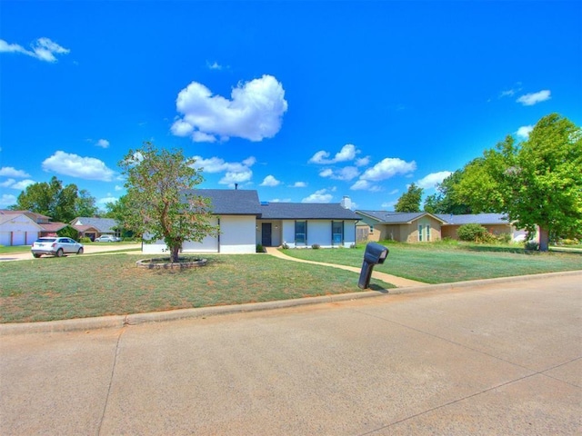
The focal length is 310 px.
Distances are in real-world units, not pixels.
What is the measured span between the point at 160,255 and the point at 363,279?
1128cm

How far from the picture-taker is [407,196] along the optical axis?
190ft

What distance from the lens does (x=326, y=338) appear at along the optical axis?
189 inches

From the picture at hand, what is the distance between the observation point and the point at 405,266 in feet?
42.3

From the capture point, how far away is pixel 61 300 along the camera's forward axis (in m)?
6.40

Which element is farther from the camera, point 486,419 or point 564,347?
point 564,347

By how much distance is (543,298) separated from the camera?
25.8 ft

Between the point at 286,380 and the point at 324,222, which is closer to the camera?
the point at 286,380

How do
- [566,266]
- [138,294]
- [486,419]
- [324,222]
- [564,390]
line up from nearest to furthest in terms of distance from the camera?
[486,419] < [564,390] < [138,294] < [566,266] < [324,222]

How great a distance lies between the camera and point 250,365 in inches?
150

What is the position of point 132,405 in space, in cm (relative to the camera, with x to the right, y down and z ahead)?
(-149, 176, 293)

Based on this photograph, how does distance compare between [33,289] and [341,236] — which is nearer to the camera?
[33,289]

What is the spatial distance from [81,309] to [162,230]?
523 cm

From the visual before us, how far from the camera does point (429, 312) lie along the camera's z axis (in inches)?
257

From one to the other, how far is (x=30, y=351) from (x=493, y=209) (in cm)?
2658

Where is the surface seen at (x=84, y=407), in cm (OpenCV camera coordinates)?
(-192, 176, 290)

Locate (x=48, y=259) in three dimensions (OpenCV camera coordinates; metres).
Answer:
(-12.08, 2.06, 15.61)

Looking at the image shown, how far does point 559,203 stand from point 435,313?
19.8 meters

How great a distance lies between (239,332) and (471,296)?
20.6 ft

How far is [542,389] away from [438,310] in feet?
11.3

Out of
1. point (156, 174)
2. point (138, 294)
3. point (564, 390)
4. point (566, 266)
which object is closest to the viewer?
point (564, 390)

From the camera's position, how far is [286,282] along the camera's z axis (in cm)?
859

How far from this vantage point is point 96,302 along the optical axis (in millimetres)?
6250
